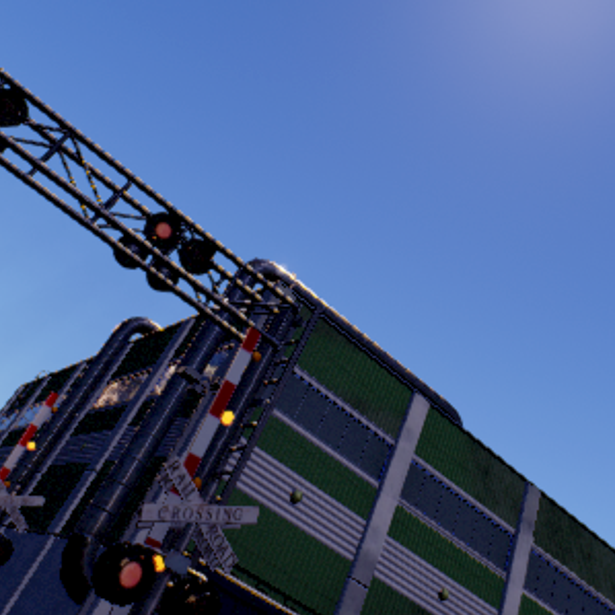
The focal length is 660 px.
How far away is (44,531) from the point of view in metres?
29.8

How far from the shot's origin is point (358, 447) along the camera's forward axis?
2807 centimetres

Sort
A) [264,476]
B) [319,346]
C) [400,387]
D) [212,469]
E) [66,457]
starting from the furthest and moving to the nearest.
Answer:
[66,457], [400,387], [319,346], [264,476], [212,469]

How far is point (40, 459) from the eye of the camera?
35455 millimetres

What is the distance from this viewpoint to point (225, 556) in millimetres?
11667

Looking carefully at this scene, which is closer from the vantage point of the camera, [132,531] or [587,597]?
[132,531]

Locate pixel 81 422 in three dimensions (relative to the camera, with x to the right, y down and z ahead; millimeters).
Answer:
(-11269, 5494, 37661)

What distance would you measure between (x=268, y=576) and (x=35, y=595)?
8247mm

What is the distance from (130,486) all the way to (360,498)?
8794 mm

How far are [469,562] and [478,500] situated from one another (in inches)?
95.2

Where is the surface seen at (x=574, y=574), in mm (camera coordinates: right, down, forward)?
(13053, 12583, 33549)

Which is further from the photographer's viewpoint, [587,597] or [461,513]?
[587,597]

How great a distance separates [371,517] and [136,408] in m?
11.2

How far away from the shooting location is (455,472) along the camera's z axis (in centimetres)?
3051

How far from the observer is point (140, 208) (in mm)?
13653

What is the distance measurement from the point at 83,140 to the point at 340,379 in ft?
57.5

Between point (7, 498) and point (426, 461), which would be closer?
point (7, 498)

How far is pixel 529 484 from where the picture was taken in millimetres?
32672

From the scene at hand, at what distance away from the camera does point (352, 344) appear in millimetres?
28588

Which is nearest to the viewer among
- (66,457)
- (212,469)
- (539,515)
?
(212,469)

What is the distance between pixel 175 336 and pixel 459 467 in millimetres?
14495

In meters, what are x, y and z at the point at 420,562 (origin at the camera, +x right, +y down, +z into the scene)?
(4.76, 9.90, 28.62)

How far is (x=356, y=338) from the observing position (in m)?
29.7
